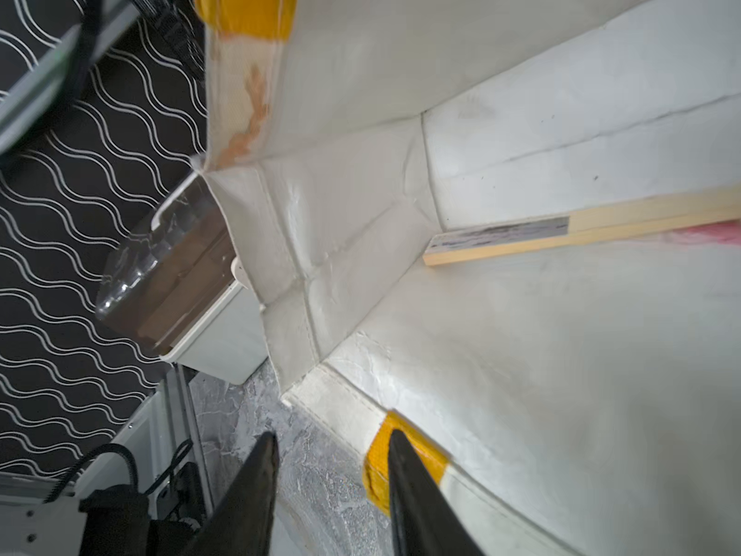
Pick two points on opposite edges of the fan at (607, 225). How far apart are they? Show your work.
True size ≈ 2.3 cm
Opposite edges: (604, 205), (610, 240)
Size in the image = sqrt((610 - 604)^2 + (240 - 205)^2) = 36 px
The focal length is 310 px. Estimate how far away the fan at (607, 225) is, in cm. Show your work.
Depth = focal length * true size / size in the image = 310 * 2.3 / 36 = 19.8 cm
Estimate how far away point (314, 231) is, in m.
0.20
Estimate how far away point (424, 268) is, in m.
0.27
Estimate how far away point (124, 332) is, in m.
0.36
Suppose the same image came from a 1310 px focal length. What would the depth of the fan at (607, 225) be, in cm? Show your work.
Depth = focal length * true size / size in the image = 1310 * 2.3 / 36 = 83.7 cm
